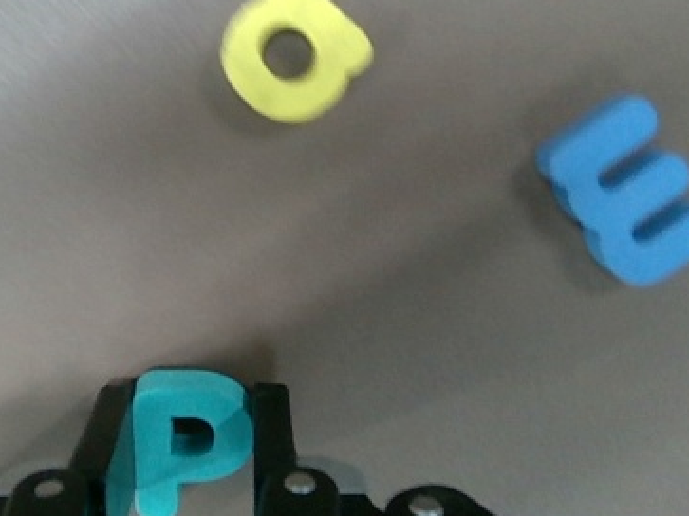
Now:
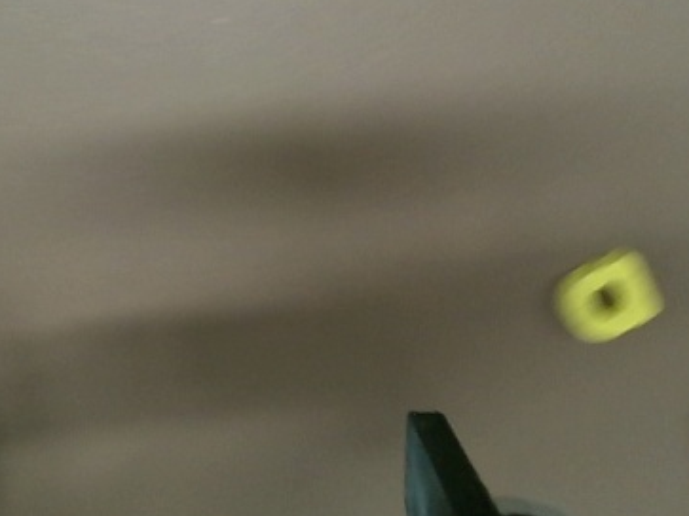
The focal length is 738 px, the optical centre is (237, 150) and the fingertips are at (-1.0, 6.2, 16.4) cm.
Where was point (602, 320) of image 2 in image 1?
[295, 84]
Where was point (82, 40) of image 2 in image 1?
out of view
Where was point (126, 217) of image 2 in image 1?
out of view
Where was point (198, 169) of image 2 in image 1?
out of view
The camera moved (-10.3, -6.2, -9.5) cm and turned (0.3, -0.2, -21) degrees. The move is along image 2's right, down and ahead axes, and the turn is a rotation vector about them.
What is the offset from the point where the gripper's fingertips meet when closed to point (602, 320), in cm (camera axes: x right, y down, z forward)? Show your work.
In image 1: (295, 84)
Lens distortion: small
With the camera's turn undone = (295, 84) rotated by (-0.3, 0.2, 21) degrees = (317, 113)
Shift in x = 317 - 602 = -285 px
Pixels from centre = 317 - 237 = 80 px
Depth = (focal length * move right - pixels from centre * move ahead) / shift = (738 * (-10.3) - 80 * (-9.5)) / (-285) = (-7601.4 - (-760)) / (-285) = -6841.4 / (-285) = 24.0 cm
Right of the camera = (x - centre x) * depth / focal length = (602 - 237) * 24.0 / 738 = 11.9 cm
Down from the camera = (y - centre y) * depth / focal length = (320 - 150) * 24.0 / 738 = 5.5 cm
Offset = (right, down, depth) - fingertips = (11.9, 5.5, 24.0) - (-1.0, 6.2, 16.4) = (12.9, -0.7, 7.6) cm
If I closed now, would that point be between the fingertips? no
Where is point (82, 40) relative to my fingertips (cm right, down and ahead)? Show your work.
In image 1: out of view, so can't triangulate
Depth by eye ~ 23.7 cm
Right of the camera = (x - centre x) * depth / focal length = (82 - 237) * 23.7 / 738 = -5.0 cm
Down from the camera = (y - centre y) * depth / focal length = (40 - 150) * 23.7 / 738 = -3.5 cm
Offset = (right, down, depth) - fingertips = (-5.0, -3.5, 23.7) - (-1.0, 6.2, 16.4) = (-4.0, -9.7, 7.3) cm
If I closed now, would that point be between the fingertips? no
